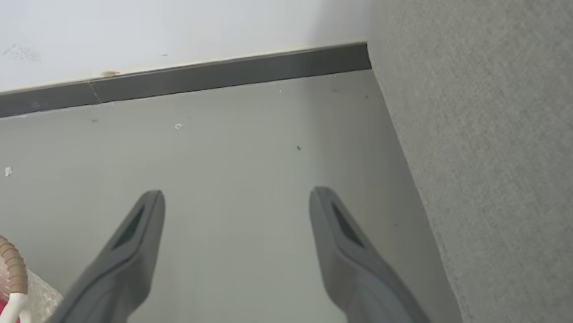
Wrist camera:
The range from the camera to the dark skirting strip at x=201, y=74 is 19.4in.
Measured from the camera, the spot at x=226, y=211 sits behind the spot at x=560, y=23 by 9.9in.
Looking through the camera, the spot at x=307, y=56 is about 19.6in away.
